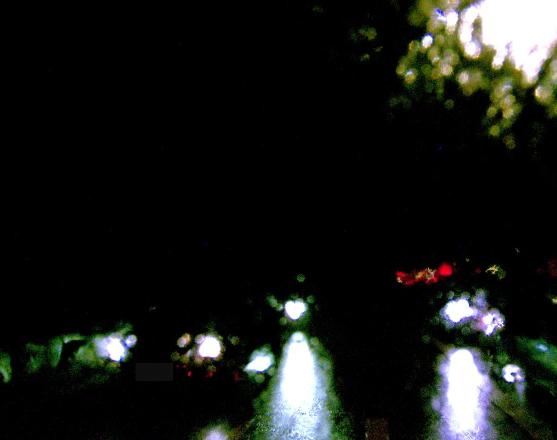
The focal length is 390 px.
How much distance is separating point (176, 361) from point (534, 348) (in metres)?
4.73

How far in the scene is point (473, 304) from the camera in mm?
9435

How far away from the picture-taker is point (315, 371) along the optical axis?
731 centimetres

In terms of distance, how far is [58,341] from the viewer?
811 centimetres

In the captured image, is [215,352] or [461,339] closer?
[215,352]

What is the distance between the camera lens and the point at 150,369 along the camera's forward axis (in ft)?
17.7

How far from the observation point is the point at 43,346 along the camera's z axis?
770 cm

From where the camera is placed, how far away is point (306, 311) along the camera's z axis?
14493 mm

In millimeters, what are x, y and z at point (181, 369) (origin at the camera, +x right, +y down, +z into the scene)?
(-1313, 2026, 5390)

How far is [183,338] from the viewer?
567 centimetres

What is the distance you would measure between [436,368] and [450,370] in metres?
0.35

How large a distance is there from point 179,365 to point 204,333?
0.66 metres

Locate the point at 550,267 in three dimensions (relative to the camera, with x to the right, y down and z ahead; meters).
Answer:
(21.74, 3.42, 27.40)

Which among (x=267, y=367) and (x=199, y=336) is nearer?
(x=199, y=336)

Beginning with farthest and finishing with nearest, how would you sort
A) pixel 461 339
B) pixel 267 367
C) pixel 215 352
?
pixel 461 339
pixel 267 367
pixel 215 352

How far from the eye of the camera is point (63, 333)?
8.37 metres

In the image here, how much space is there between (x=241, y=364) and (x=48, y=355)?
148 inches

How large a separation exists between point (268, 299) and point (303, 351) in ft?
7.61

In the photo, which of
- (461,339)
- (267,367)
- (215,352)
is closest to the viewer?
(215,352)

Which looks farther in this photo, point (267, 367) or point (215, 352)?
point (267, 367)

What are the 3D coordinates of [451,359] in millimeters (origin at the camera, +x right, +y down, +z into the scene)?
(3683, 2954, 7488)

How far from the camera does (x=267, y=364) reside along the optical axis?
27.7ft

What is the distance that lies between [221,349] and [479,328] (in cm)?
674
